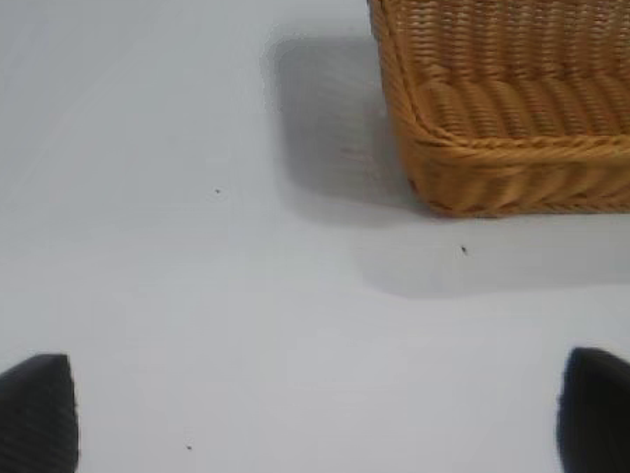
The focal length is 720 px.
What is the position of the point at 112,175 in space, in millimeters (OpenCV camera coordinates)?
(-122, -37, 441)

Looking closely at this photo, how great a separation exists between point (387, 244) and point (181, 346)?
13.3 centimetres

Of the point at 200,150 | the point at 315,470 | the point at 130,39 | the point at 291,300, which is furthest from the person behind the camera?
the point at 130,39

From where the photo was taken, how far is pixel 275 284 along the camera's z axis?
0.401m

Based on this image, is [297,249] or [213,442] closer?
[213,442]

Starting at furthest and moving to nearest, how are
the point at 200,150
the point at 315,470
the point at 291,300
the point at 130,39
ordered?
the point at 130,39 > the point at 200,150 > the point at 291,300 > the point at 315,470

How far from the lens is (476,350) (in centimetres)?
38.5

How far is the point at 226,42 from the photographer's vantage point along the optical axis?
53.7 centimetres

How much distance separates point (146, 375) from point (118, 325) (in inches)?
1.33

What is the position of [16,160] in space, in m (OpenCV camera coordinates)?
(-0.181, -0.046, 0.444)

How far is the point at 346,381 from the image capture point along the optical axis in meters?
0.367

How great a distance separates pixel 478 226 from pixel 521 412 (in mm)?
120

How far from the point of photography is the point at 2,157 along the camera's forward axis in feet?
1.456

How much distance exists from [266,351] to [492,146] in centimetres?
15.6

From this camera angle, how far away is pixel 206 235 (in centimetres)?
41.9

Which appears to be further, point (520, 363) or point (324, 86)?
point (324, 86)

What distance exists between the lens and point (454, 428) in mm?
357

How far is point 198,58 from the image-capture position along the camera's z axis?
1.714 ft

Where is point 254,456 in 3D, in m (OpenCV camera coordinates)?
(-0.029, 0.104, 0.341)

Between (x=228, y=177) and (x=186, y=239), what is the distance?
5.6cm

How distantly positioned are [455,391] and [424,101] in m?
0.210

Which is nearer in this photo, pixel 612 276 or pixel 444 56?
pixel 612 276

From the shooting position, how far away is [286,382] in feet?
1.195
